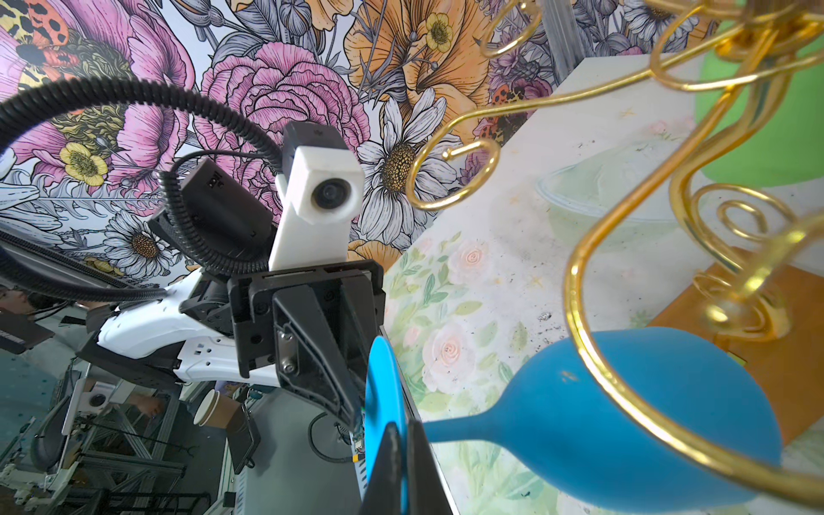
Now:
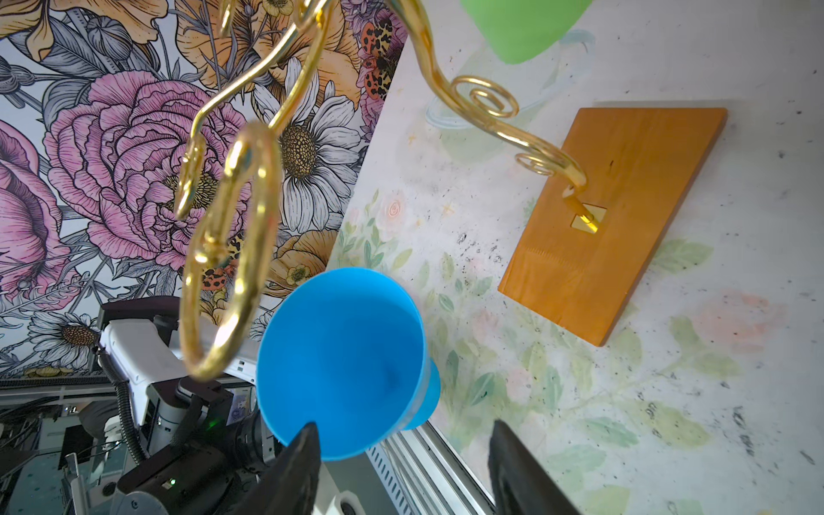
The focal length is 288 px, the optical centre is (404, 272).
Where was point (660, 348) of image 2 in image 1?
out of view
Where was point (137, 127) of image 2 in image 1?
[280, 93]
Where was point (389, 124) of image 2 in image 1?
[494, 178]
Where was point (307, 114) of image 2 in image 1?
[421, 139]
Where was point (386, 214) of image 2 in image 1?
[463, 258]
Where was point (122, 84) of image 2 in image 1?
[287, 54]
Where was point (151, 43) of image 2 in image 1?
[325, 31]
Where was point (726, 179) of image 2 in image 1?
out of view
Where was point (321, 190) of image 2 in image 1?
[402, 209]
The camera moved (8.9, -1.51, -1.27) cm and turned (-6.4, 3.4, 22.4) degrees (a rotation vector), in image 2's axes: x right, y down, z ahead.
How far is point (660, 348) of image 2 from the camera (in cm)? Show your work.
In image 1: out of view, so can't triangulate
Depth by eye: about 25.7 cm
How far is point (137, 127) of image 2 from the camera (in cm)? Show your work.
In image 1: (280, 93)
Lens distortion: small, but non-square pixels can throw off triangulation
Depth by eye: about 49.7 cm
